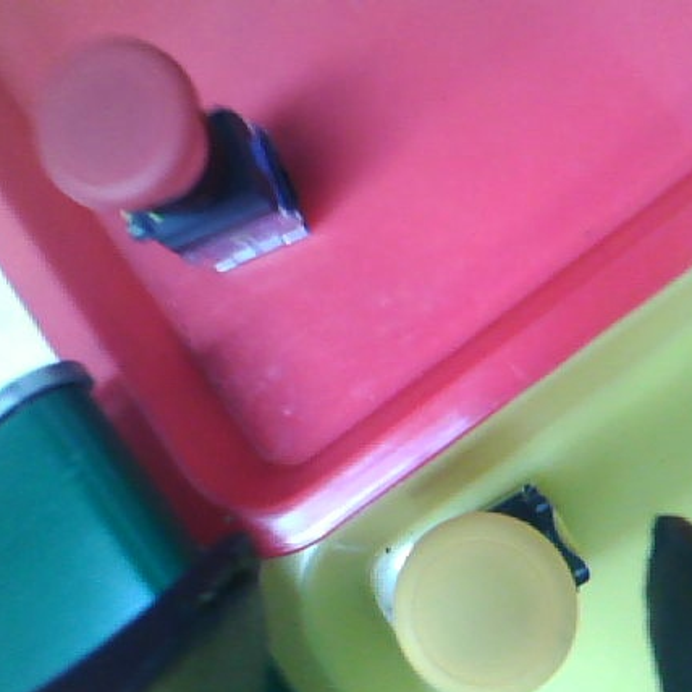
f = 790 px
Q1. Does the extended centerline of the gripper come within 4.1 cm of the yellow button? Yes or no?
A1. Yes.

Q2. Does the extended centerline of the gripper come within 2.1 cm of the red tray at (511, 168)? Yes or no?
A2. No.

Q3. So how far away from us is the red tray in this picture? Give it in cm. Answer in a sentence.
A3. The red tray sits about 24.3 cm away.

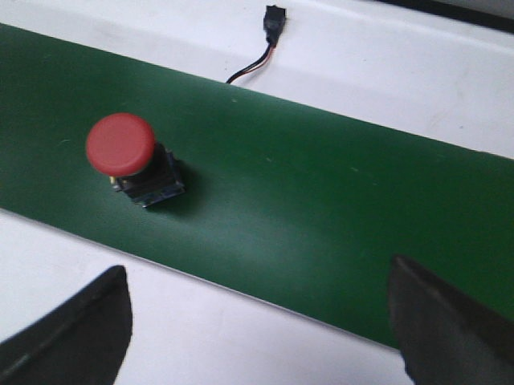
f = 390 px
Q4. Does the extended centerline of the gripper come within 3 cm of the red button? Yes or no?
A4. No.

Q5. So how far away from us is the red button in this picture? Give it in cm. Answer in a sentence.
A5. The red button sits about 21.0 cm away.

